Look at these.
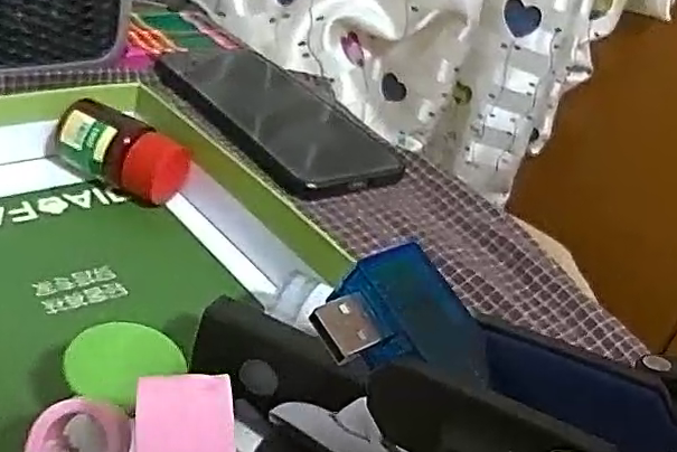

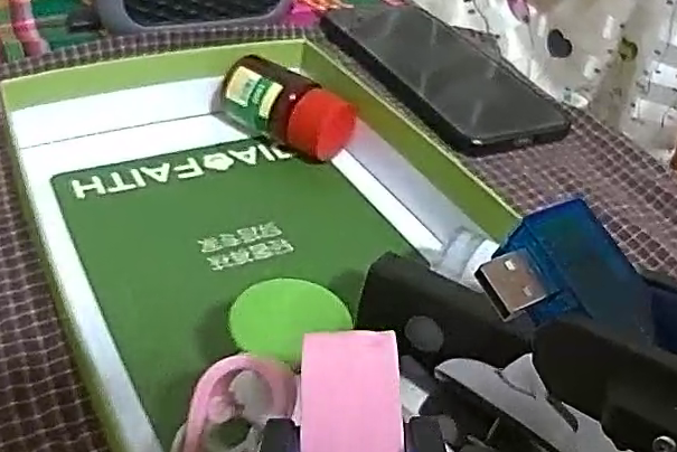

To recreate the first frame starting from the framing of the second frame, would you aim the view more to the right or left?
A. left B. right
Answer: B. right
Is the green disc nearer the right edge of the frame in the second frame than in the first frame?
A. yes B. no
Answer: A. yes
